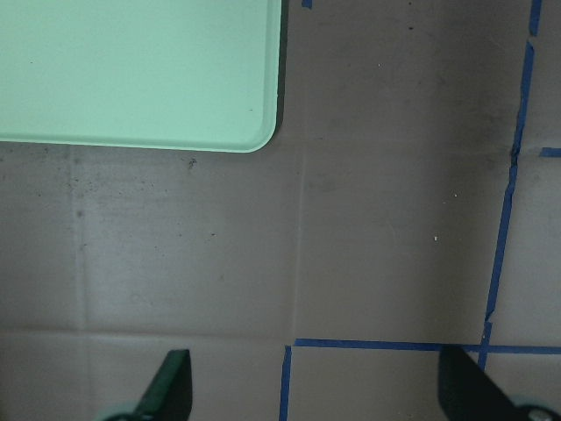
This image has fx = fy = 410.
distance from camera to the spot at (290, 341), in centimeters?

48.9

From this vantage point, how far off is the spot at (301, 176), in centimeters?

44.8

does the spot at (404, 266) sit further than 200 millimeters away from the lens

Yes.

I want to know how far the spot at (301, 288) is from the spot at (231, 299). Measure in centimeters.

8.3

